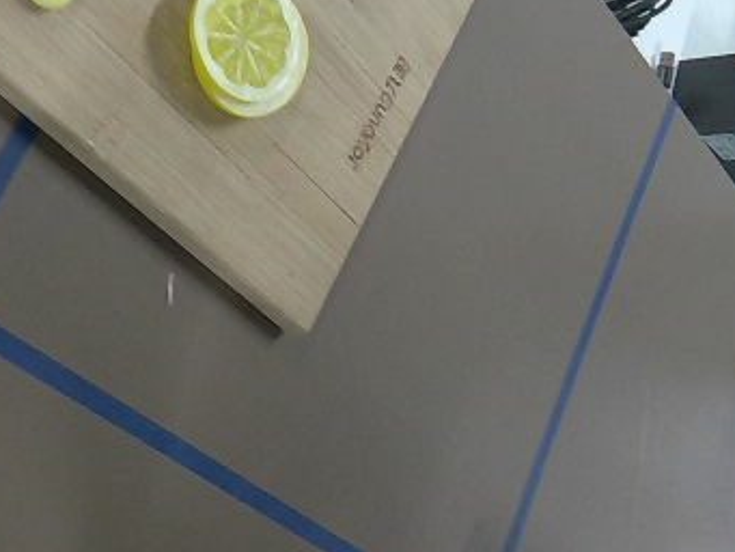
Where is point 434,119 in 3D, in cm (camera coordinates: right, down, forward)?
(3.8, -8.9, 57.5)

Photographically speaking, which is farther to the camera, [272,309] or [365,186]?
[365,186]

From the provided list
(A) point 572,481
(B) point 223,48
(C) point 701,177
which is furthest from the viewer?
(C) point 701,177

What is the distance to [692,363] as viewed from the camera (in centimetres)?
79.0

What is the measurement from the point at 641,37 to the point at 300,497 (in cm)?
58.4

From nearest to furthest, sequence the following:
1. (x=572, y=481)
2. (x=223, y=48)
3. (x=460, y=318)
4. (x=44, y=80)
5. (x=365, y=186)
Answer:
(x=44, y=80)
(x=223, y=48)
(x=365, y=186)
(x=460, y=318)
(x=572, y=481)

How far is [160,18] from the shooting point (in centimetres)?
42.3

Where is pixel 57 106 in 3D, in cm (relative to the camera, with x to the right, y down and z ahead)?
(-12.5, -6.8, 39.0)

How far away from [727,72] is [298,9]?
1.921 ft

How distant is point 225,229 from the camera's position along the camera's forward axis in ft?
1.491

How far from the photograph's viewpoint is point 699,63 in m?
0.959

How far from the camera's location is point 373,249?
0.544 meters

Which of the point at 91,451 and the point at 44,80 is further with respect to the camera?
the point at 91,451

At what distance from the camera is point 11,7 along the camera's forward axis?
1.228ft

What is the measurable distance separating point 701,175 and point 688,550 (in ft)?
0.927

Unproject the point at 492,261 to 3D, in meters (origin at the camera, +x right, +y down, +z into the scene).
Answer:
(0.074, -0.009, 0.616)

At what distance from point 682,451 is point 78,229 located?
0.531m

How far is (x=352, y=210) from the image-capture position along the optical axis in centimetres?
51.0

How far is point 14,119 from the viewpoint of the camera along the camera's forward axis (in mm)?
393

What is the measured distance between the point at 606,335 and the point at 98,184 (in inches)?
15.90

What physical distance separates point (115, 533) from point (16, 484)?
55 mm

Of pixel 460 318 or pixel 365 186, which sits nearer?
pixel 365 186

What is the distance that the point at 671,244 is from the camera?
76.2cm
